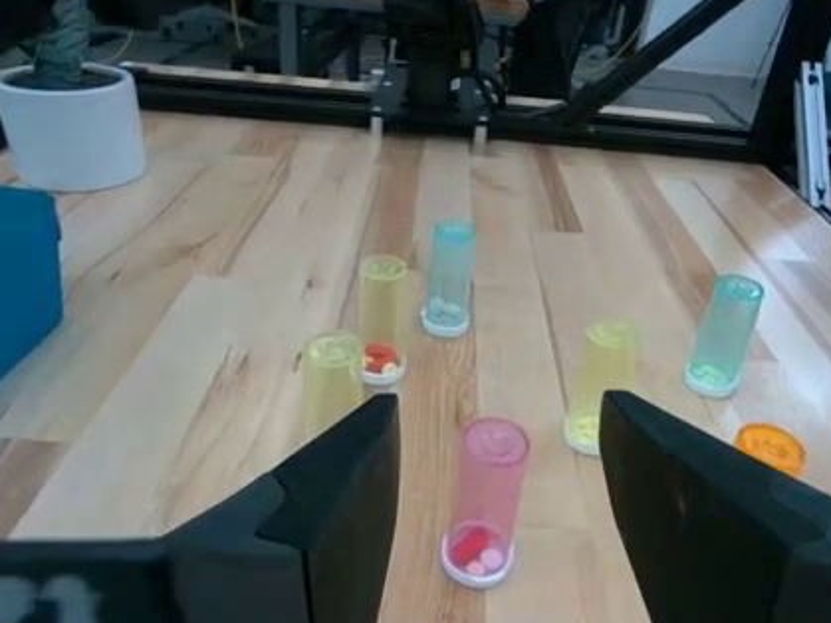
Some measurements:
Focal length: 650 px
**To drag the orange lid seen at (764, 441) away from the pink bottle seen at (476, 544), should I pull it leftward in the picture?**
No

**If arms enter from the left and right edges of the photo and the nearer arm always does the grasp, should the right arm take the orange lid?**
Yes

